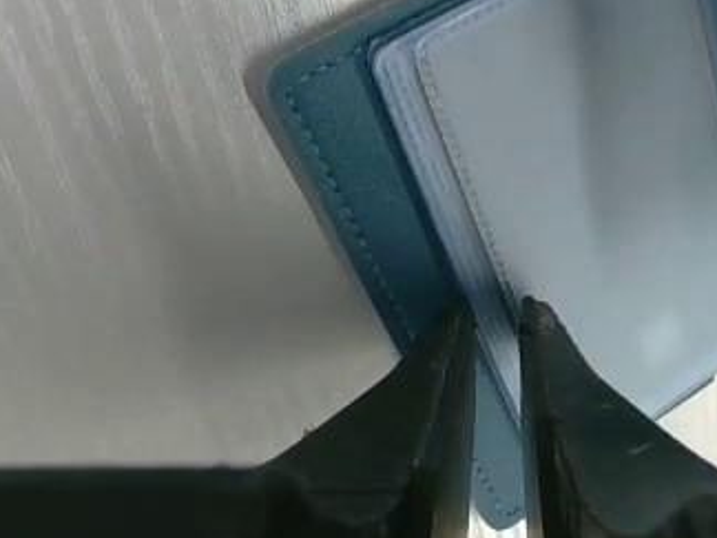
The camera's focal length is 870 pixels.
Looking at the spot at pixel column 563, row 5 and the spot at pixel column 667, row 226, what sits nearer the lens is the spot at pixel column 563, row 5.
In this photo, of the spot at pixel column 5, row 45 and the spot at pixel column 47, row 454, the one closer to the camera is the spot at pixel column 5, row 45.
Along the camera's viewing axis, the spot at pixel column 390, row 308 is 145 millimeters out.
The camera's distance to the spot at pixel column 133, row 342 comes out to 132 millimeters.
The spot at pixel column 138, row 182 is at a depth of 125 millimeters.
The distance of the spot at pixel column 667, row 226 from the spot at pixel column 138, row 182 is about 92 millimeters.
